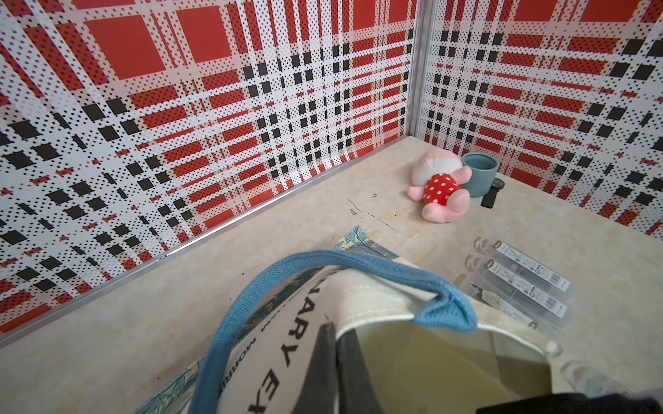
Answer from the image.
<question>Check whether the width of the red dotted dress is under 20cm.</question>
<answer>Yes</answer>
